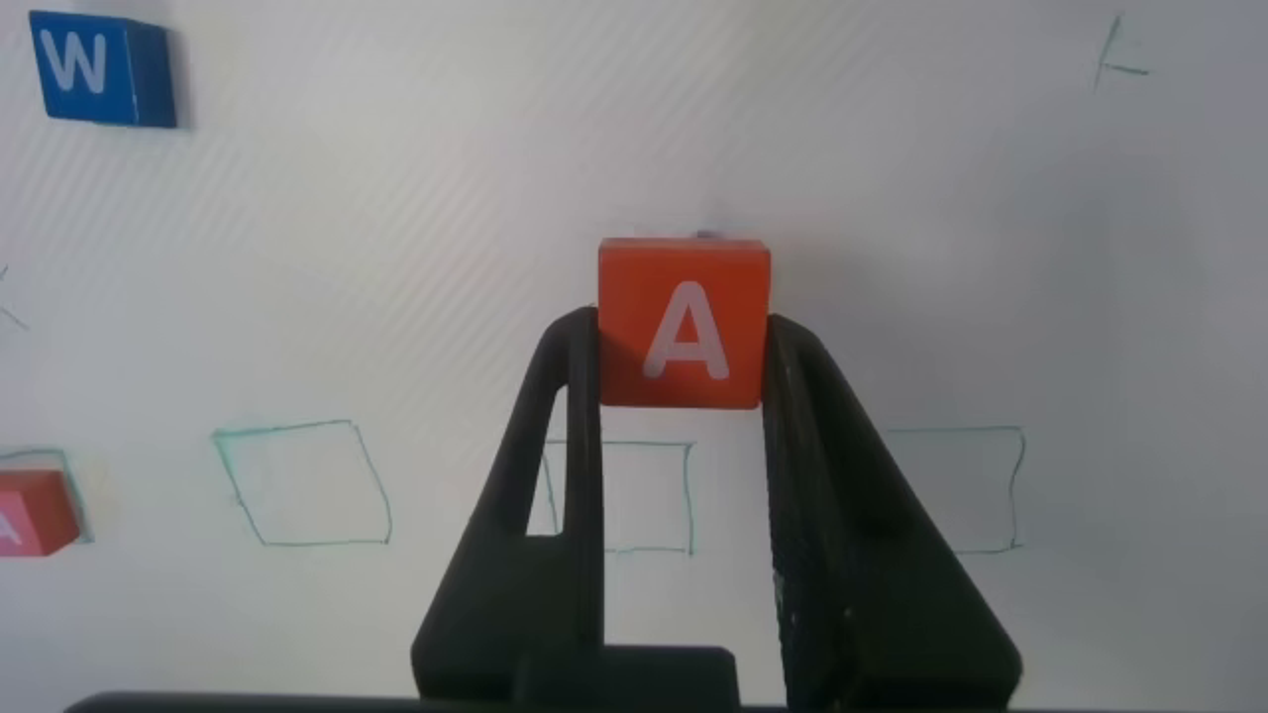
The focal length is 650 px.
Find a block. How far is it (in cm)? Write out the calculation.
Location: (684, 288)
Endpoints: (684, 238), (684, 407)
Size in the image = 407 - 238 = 169 px
Real size ≈ 3.0 cm
Depth = focal length × real size / size in the image = 650 × 3.0 / 169 = 11.5 cm
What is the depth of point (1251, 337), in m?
0.193
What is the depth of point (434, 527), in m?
0.239
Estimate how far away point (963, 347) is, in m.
0.202
